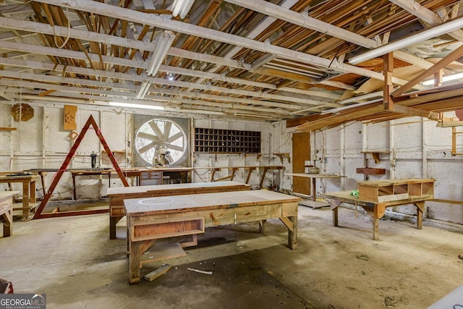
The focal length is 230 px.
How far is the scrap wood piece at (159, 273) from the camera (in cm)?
248.5
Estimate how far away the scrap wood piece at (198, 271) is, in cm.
258.4
